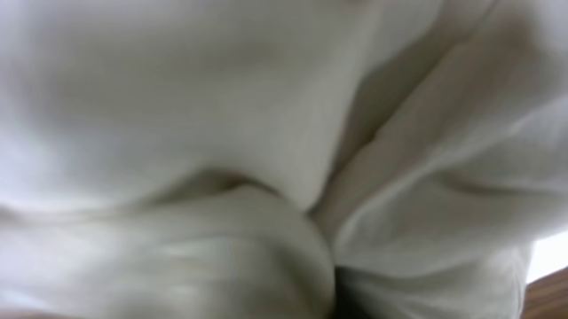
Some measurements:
The camera sees the spot at [82, 232] at a depth of 7.0 cm.
Measured from the camera, the spot at [224, 169] is 7.3 cm away.
As the crow flies, the spot at [185, 74] to the spot at [212, 226] is 3.6 cm.
The 3D distance between the spot at [82, 232] and the spot at [280, 39] comes to 6.6 cm.
Depth comparison of the spot at [407, 239] and the spot at [185, 74]: the farther is the spot at [407, 239].
The distance from the camera to the spot at [212, 226] is 7.1 cm.
The distance from the camera to the spot at [222, 78] comes out to 6.4 cm.
The vector from the spot at [407, 239] to the spot at [222, 78] has a length of 6.8 cm.
